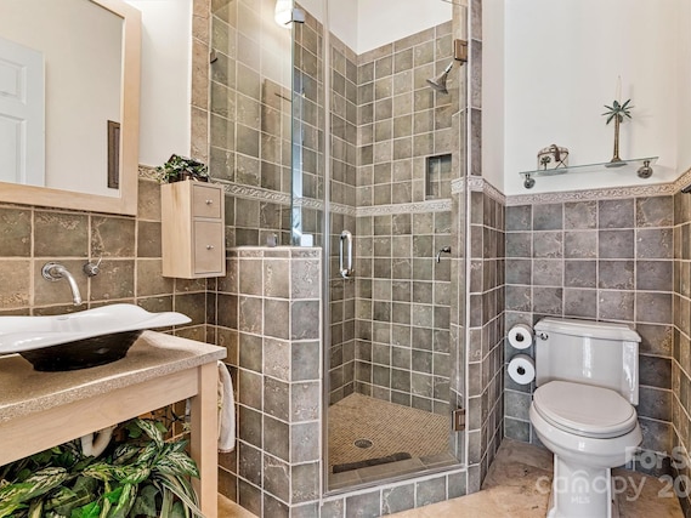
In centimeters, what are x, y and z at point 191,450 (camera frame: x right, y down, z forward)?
(-52, 65, 118)

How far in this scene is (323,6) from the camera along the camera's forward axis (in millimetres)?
1798

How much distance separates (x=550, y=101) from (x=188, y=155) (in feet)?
6.78

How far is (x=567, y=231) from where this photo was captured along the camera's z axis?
1948 mm

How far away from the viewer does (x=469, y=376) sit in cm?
168

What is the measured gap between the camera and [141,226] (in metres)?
1.56

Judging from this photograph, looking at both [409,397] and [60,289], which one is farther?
[409,397]

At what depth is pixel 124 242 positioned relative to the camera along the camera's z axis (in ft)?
4.94

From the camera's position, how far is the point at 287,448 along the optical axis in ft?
4.57

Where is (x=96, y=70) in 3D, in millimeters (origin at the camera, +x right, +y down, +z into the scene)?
(-975, -739, 1403)

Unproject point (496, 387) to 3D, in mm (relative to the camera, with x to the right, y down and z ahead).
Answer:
(871, 744, 1942)

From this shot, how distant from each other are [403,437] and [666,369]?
1.43m

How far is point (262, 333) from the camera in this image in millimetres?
1477

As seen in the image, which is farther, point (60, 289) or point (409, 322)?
point (409, 322)

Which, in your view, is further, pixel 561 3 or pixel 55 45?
pixel 561 3

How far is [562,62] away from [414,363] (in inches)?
81.1

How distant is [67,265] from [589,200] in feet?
8.25

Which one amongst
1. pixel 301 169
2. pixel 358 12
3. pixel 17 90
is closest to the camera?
pixel 17 90

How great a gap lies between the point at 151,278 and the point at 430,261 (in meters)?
1.55

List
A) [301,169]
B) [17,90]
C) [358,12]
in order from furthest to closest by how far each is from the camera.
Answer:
[358,12]
[301,169]
[17,90]

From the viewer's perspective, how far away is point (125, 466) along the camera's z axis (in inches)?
41.4

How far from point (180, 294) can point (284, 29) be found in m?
1.43

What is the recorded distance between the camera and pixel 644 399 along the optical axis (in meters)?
1.76
